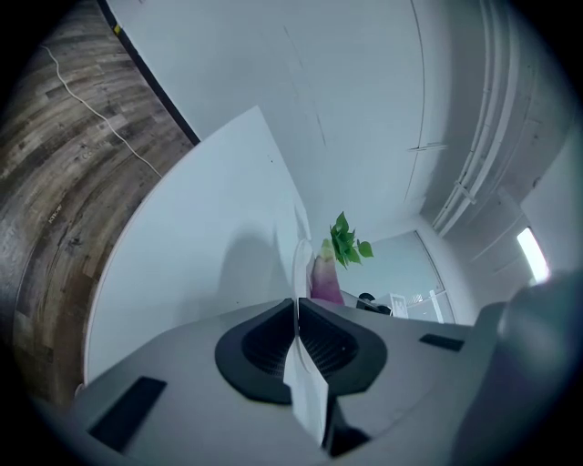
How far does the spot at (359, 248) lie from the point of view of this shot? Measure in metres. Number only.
0.504
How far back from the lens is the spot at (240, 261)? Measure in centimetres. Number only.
13.2
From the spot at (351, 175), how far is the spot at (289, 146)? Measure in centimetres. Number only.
71.1
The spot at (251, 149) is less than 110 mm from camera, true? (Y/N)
N
